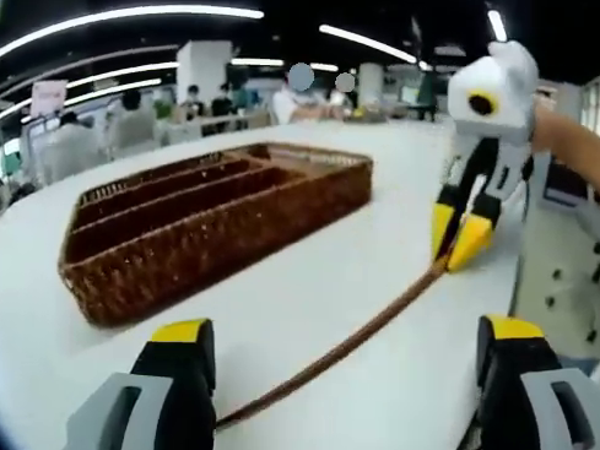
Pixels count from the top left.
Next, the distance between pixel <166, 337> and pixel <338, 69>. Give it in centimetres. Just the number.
520.6
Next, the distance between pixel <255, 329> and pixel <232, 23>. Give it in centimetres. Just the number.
464.9
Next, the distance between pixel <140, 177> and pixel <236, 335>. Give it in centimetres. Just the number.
31.9
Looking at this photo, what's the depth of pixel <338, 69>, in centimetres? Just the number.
427.8
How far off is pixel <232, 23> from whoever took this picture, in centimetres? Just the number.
320.4
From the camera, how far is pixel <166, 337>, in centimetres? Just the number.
9.0
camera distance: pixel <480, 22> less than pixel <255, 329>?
No
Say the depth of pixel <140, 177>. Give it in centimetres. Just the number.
34.2
